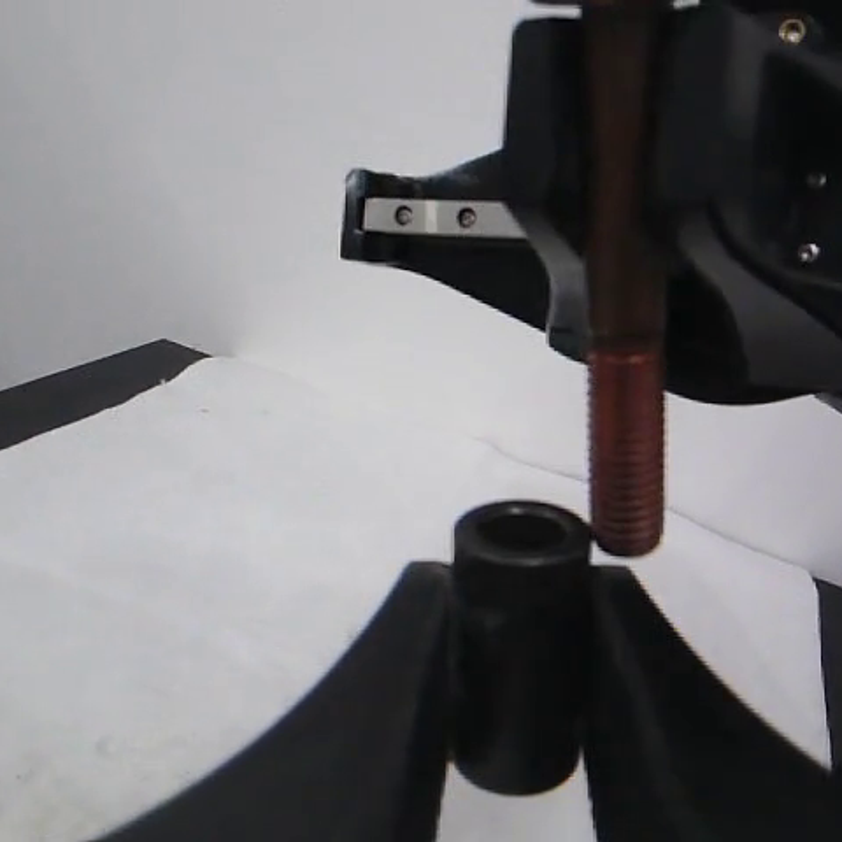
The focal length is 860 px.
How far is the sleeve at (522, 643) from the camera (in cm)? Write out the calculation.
Real span ≈ 3.6 cm
Edge pixels: (521, 500), (524, 795)
Span in the image = √((524 - 521)² + (795 - 500)²) = 295 px
Distance = focal length × real span / span in the image = 860 × 3.6 / 295 = 10.5 cm
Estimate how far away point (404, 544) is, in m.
0.63
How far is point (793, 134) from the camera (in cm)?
12.9
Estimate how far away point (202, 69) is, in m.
0.75
